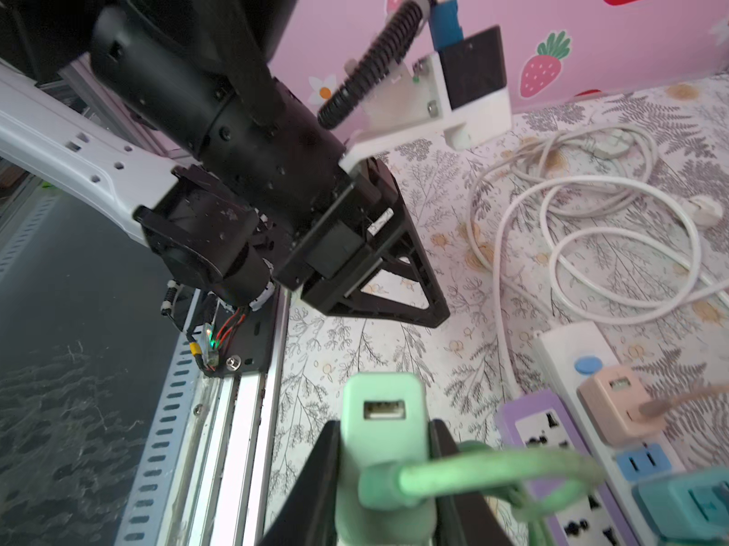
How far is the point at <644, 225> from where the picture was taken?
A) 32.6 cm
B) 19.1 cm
A
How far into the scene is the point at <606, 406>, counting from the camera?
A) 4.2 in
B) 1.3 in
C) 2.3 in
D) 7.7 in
D
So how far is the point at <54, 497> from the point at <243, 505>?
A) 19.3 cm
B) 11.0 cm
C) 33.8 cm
A
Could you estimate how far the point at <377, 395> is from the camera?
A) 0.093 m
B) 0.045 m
A
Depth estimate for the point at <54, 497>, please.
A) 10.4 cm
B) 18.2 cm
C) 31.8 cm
C
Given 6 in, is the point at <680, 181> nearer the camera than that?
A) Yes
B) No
B
